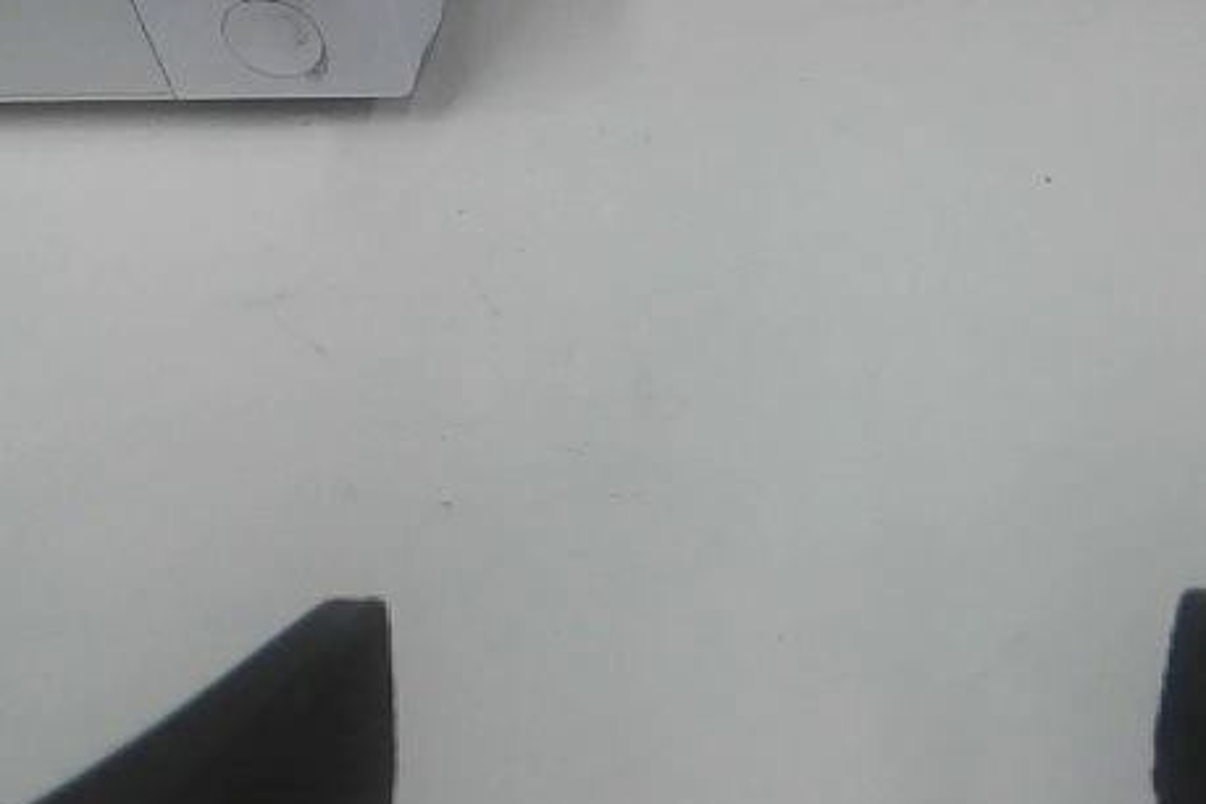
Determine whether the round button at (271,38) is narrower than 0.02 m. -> no
